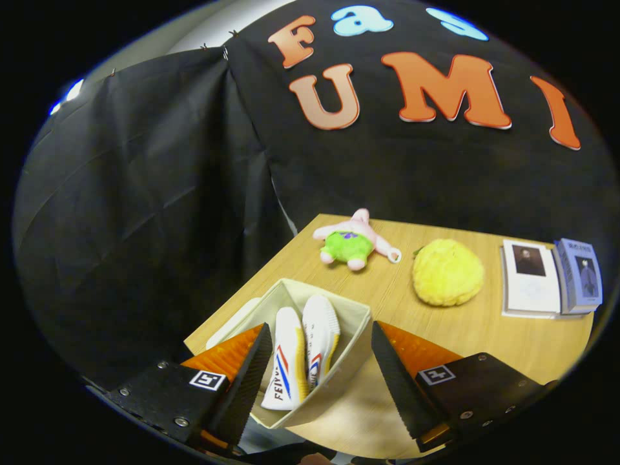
depth of pixel <189, 197>
Roughly is fine.
34 inches
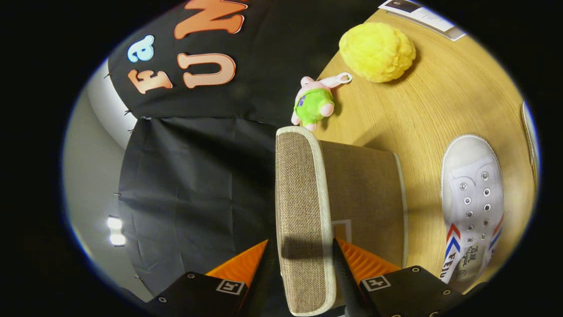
depth of pixel <255, 293>
Roughly is fine.
2 inches
